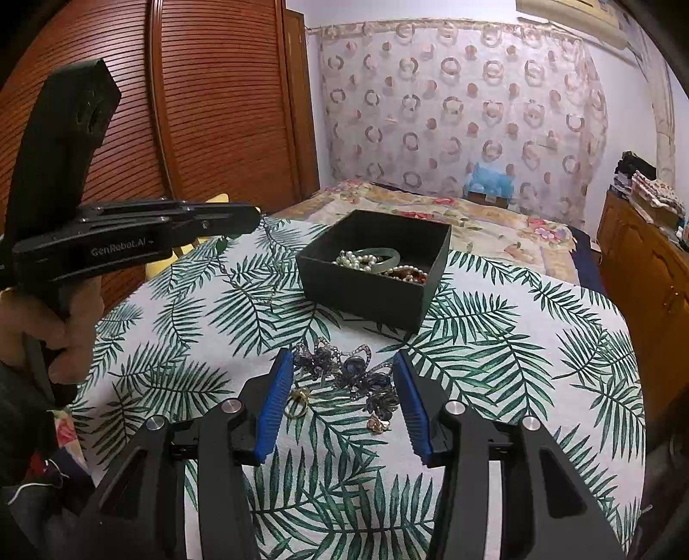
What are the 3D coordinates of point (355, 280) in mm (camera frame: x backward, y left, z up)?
(-232, -11, 9)

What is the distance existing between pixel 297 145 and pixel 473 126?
1.277 m

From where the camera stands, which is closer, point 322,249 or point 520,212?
point 322,249

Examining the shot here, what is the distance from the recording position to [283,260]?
1.192 feet

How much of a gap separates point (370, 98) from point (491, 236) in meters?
1.553

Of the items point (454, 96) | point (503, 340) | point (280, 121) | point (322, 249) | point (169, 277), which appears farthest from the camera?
point (454, 96)

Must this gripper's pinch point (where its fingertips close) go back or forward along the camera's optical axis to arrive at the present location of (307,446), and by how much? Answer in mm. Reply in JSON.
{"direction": "forward", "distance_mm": 33}

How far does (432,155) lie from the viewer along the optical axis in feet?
5.826

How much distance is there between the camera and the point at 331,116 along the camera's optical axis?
1954 mm

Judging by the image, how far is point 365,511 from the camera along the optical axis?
12.2 centimetres

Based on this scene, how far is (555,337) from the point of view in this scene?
0.204 meters

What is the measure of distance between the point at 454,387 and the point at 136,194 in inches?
41.28

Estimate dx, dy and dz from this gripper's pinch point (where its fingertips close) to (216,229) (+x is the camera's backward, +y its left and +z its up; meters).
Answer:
(-0.009, 0.074, 0.072)

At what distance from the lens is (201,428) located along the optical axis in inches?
2.51

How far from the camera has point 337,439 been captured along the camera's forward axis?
0.166 m

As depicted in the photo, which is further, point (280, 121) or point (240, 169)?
point (280, 121)

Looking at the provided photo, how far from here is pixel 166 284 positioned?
1.144 ft

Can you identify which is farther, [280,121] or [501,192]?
[501,192]

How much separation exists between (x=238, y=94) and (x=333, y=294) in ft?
3.734

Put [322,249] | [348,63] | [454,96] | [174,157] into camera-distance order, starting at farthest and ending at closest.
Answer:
[348,63], [454,96], [174,157], [322,249]

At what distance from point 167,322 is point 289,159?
1.241 m

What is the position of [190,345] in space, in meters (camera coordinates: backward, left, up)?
(-0.247, 0.163, -0.059)

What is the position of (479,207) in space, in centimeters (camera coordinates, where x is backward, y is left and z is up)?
(-118.5, -70.2, 42.8)

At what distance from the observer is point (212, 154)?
0.877 metres

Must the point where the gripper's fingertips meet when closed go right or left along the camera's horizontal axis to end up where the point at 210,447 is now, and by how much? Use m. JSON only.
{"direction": "left", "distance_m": 0.037}

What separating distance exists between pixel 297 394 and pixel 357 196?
131.2 cm

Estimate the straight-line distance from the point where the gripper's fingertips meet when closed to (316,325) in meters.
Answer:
0.131
